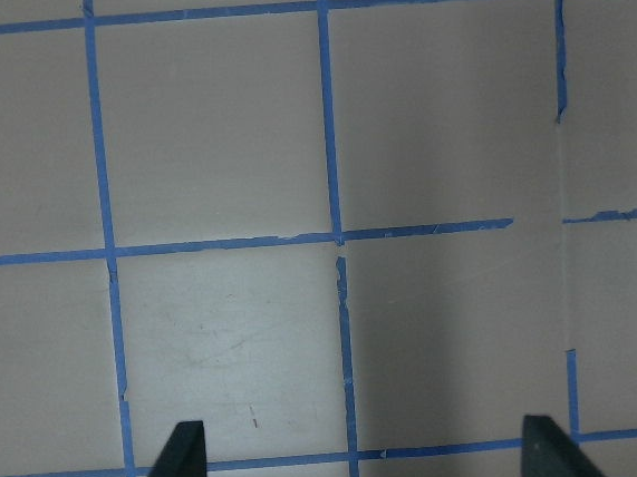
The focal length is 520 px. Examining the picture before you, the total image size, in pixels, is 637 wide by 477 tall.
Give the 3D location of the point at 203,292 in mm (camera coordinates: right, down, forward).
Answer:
(-121, 57, 545)

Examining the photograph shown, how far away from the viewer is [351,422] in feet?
1.816

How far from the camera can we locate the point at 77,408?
0.551 m

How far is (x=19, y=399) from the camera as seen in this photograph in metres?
0.550

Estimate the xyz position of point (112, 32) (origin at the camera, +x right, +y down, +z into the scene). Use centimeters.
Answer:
(-21.1, -21.0, 53.0)

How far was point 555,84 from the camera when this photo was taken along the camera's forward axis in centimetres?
53.6

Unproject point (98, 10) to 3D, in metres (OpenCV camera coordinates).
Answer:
(-0.224, -0.233, 0.529)

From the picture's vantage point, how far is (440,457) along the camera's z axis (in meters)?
0.556

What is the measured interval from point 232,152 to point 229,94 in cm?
5.9

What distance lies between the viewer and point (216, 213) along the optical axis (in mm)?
541

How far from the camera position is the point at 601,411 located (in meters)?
0.555

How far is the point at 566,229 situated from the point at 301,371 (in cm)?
31.7

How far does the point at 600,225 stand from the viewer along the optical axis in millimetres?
544

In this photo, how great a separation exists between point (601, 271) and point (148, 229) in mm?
479

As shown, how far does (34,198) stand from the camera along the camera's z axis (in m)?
0.539

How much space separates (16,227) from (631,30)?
26.42 inches

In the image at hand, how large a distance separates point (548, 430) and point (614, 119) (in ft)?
1.662

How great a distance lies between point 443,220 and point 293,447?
0.955 ft
